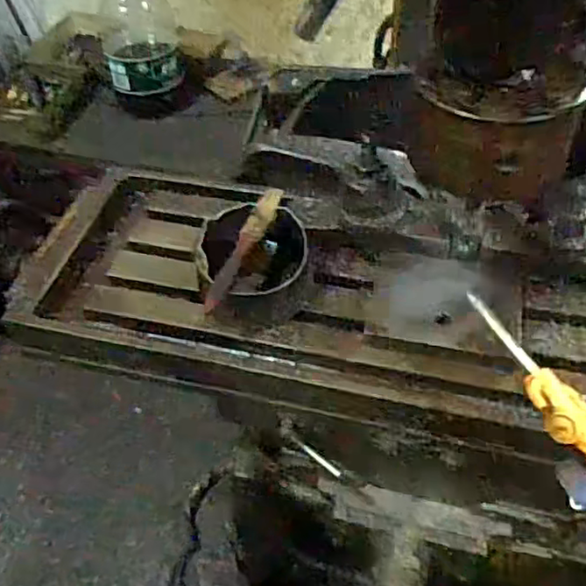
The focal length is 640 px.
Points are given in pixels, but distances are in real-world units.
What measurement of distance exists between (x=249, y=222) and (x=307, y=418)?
10.14 inches

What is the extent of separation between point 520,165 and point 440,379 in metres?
0.204

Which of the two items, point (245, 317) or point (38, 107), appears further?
point (38, 107)

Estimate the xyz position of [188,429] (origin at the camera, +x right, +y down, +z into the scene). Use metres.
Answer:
(-0.112, 0.146, 0.685)

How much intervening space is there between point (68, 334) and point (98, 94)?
4.471ft

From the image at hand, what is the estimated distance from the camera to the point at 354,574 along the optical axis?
68.9 cm

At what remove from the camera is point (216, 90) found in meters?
1.664

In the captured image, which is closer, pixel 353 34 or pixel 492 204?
pixel 492 204

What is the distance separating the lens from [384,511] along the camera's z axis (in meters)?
0.654

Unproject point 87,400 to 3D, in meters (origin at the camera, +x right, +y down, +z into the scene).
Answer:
(-0.202, 0.106, 0.626)

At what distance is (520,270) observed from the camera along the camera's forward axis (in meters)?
0.593

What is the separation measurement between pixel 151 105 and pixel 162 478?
1.146 m

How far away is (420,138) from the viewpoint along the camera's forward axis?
1.904ft

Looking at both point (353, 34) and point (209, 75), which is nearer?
point (209, 75)

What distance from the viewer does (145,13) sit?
1507mm

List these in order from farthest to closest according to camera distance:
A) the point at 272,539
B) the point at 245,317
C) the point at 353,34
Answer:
the point at 353,34, the point at 272,539, the point at 245,317

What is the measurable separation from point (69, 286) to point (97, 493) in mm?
208

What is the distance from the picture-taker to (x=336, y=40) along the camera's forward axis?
6.032 ft

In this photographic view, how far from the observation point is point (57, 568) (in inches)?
23.41

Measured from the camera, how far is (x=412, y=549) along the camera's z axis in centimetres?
64.4

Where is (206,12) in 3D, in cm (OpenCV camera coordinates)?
(-25.6, -82.6, 188.1)

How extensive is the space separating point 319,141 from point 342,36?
1.210 meters

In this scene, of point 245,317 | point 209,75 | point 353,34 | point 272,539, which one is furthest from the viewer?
point 353,34
